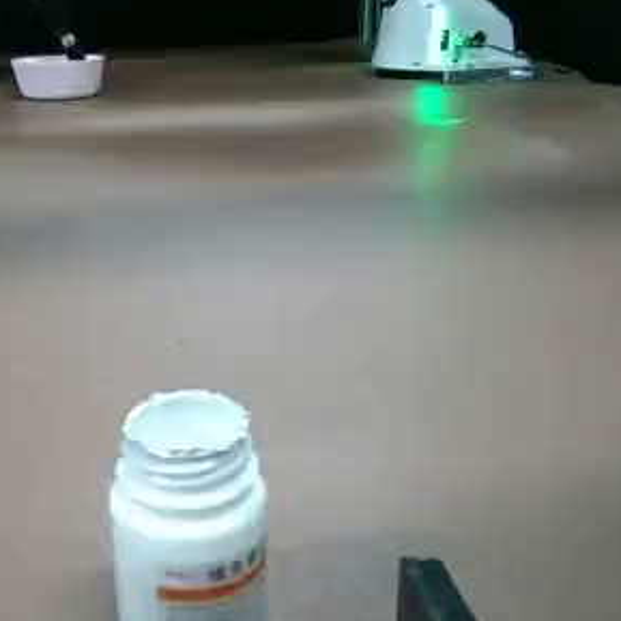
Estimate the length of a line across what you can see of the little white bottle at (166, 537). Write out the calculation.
Real size ≈ 3.3 cm
Opposite edges: (110, 537), (267, 537)
Apparent size = 267 - 110 = 157 px
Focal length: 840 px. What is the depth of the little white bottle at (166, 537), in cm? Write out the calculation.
Distance = focal length × real size / apparent size = 840 × 3.3 / 157 = 17.7 cm
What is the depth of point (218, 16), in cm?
178.5
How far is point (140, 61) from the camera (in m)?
1.48
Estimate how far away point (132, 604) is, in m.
0.18
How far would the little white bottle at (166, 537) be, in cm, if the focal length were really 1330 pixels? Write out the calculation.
Distance = focal length × real size / apparent size = 1330 × 3.3 / 157 = 28.0 cm
